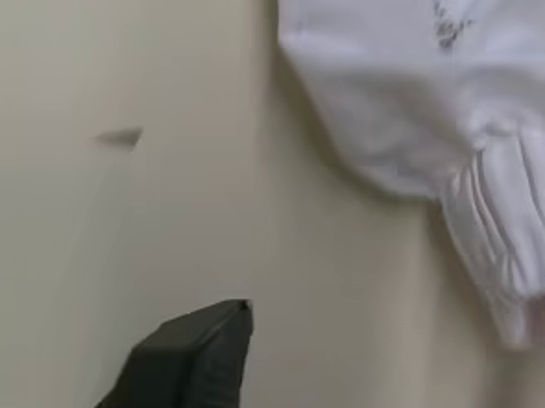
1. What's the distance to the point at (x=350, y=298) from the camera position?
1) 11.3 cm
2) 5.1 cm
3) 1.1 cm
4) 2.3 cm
1
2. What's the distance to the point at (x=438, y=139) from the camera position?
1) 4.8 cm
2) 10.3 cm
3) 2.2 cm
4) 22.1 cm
2
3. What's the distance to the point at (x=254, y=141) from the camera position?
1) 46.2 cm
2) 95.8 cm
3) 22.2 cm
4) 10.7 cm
4
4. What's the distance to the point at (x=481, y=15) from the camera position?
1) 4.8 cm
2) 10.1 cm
2
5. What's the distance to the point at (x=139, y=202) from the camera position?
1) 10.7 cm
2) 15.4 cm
1
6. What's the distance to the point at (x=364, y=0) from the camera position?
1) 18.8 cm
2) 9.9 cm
2
